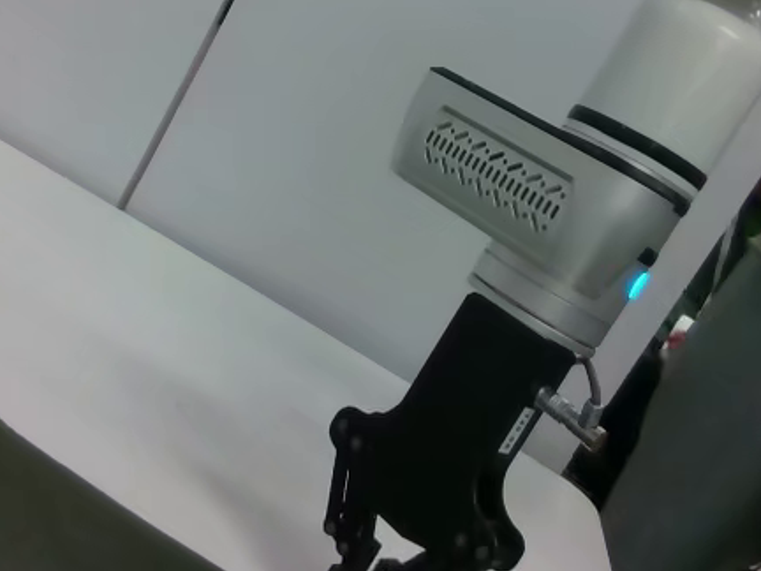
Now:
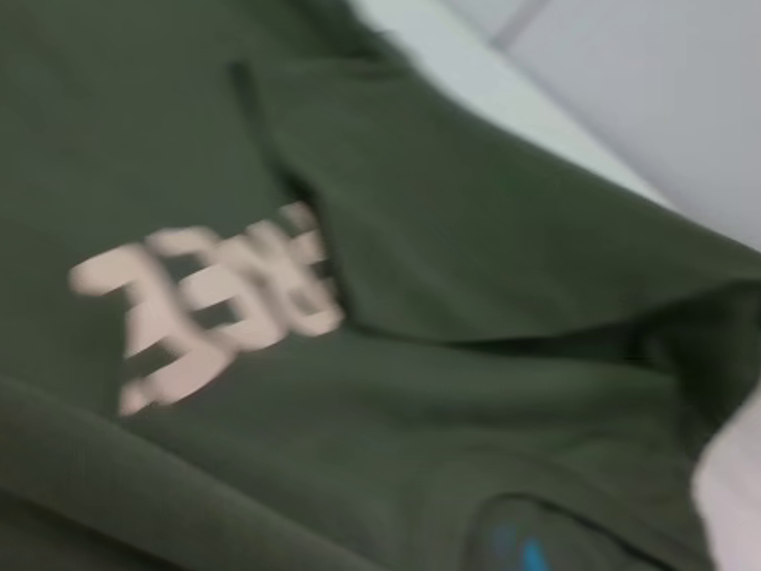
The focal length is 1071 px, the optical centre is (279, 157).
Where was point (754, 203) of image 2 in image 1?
[407, 318]
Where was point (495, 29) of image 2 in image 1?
[119, 194]
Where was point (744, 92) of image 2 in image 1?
[372, 210]
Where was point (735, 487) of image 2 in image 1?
out of view
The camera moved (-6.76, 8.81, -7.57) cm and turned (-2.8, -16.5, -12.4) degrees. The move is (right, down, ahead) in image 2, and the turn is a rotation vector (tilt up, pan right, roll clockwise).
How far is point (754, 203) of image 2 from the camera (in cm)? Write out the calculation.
Match in image 1: (407, 318)
Lens distortion: small
Without the rotation = (407, 318) rotated by (2.8, 16.5, 12.4) degrees = (700, 335)
Shift in y = 335 - 203 = 132 px
Pixels from centre = 335 - 157 = 178 px
Depth = (focal length · move down - pixels from centre · move ahead) / shift = (1071 · 8.81 - 178 · (-7.57)) / 132 = (9435.51 - (-1347.46)) / 132 = 10782.97 / 132 = 81.7 cm
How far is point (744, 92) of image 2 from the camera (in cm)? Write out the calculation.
Match in image 1: (372, 210)
Lens distortion: small
Without the rotation = (372, 210) rotated by (2.8, 16.5, 12.4) degrees = (688, 214)
Shift in y = 214 - 92 = 122 px
Pixels from centre = 214 - 157 = 57 px
Depth = (focal length · move down - pixels from centre · move ahead) / shift = (1071 · 8.81 - 57 · (-7.57)) / 122 = (9435.51 - (-431.49)) / 122 = 9867 / 122 = 80.9 cm
